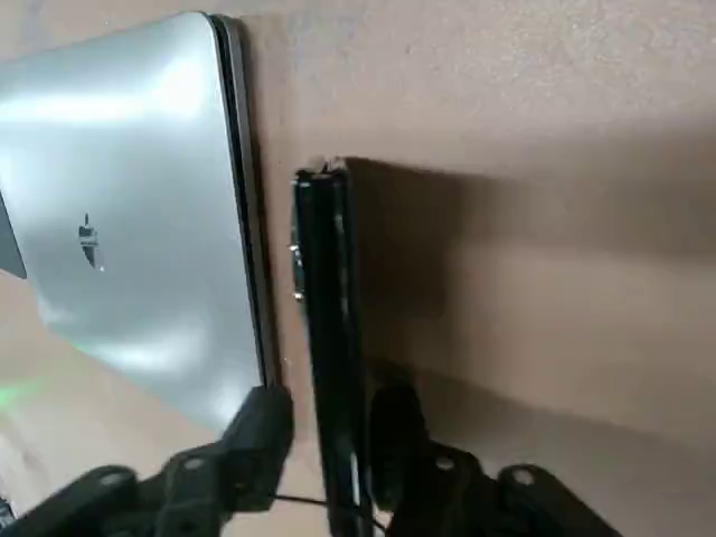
Q1. the depth at point [18, 323]? [centimeters]
A1. 47.8

Q2. the depth at point [229, 384]? [centimeters]
A2. 22.6

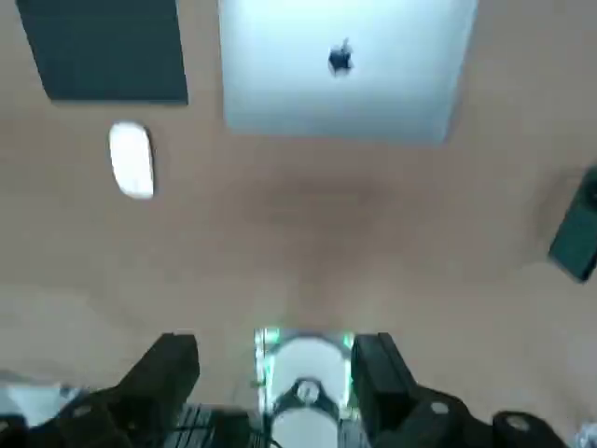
Q3. the depth at point [119, 85]? [centimeters]
A3. 49.7

Q4. the depth at point [508, 111]? [centimeters]
A4. 47.3

